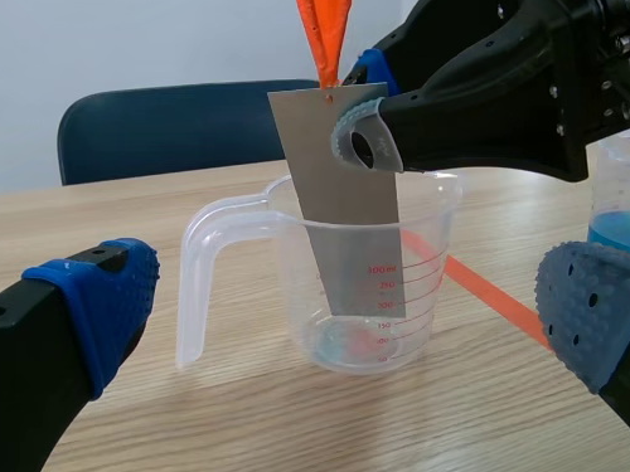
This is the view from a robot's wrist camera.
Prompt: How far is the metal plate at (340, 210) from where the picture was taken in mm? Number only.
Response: 213

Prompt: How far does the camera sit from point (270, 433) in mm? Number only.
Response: 212

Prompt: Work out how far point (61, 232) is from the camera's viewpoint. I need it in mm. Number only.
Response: 426

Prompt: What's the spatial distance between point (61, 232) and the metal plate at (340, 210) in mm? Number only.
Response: 316

